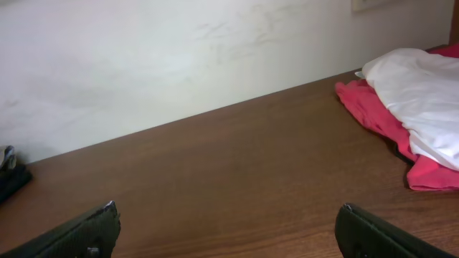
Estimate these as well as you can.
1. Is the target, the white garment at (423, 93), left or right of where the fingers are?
right
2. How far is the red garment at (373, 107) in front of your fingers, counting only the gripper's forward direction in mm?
328 mm
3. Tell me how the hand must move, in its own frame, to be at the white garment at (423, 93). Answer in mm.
321 mm right, 34 mm down and 300 mm forward
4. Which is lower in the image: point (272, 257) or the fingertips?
point (272, 257)
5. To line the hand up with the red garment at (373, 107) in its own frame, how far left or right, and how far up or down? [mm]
263 mm right and 70 mm down
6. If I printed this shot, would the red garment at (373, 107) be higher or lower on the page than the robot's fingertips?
higher
